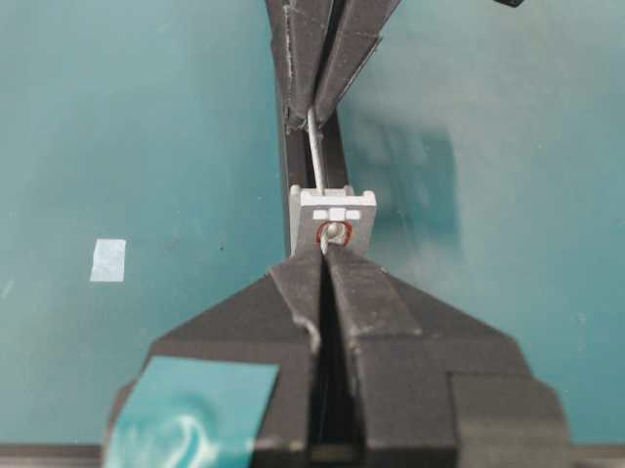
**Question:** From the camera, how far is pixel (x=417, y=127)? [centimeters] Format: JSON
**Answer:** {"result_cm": 27.4}

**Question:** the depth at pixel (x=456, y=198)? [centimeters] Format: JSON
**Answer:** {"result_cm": 25.0}

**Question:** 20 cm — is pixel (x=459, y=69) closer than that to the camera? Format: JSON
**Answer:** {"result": false}

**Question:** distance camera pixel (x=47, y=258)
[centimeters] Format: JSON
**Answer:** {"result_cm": 21.4}

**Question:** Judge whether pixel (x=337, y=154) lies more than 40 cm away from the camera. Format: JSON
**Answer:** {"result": false}

